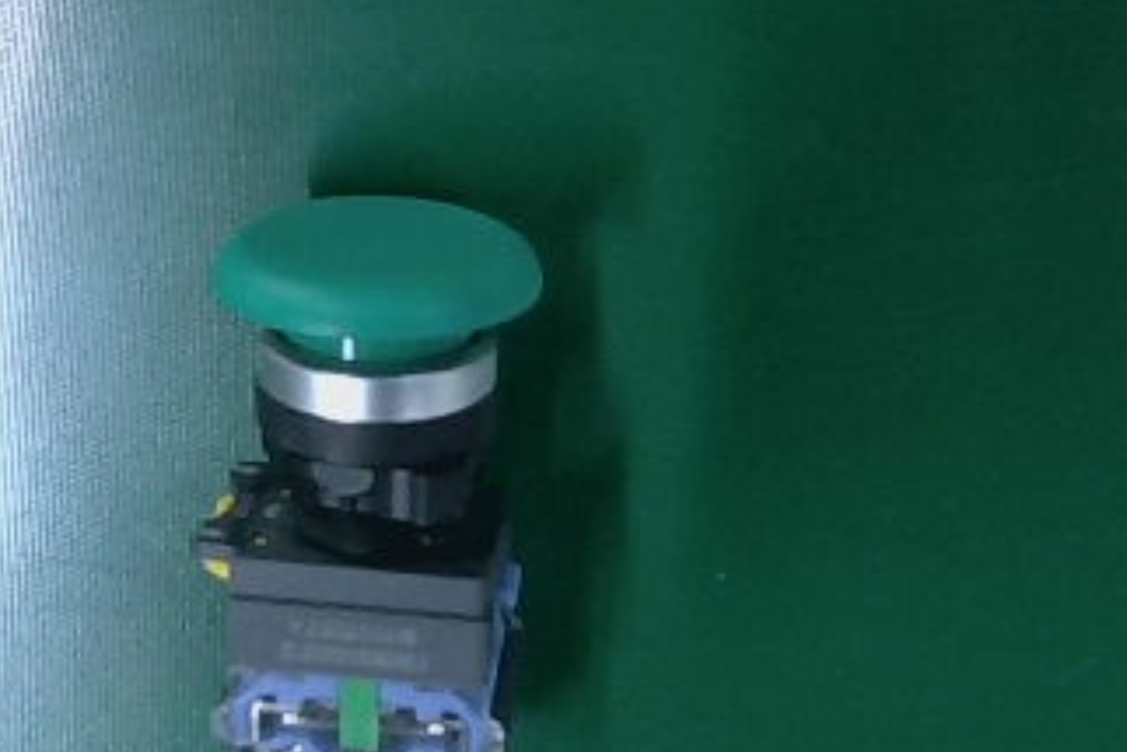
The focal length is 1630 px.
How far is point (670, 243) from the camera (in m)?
0.206
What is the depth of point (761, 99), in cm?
19.8
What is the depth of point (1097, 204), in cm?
20.0
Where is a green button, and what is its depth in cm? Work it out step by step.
Location: (369, 278)
Opposite edges: (215, 281), (540, 281)
Apparent size = 540 - 215 = 325 px
Real size ≈ 3.9 cm
Distance = focal length * real size / apparent size = 1630 * 3.9 / 325 = 19.6 cm
